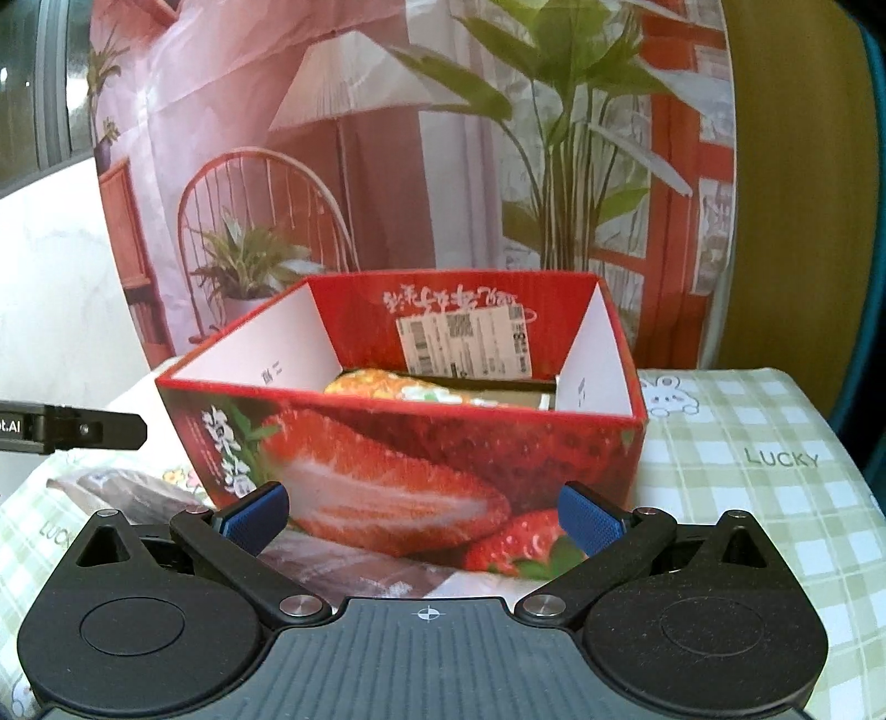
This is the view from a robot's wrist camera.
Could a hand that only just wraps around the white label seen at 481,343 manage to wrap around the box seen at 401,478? no
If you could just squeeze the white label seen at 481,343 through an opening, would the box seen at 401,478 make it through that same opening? no
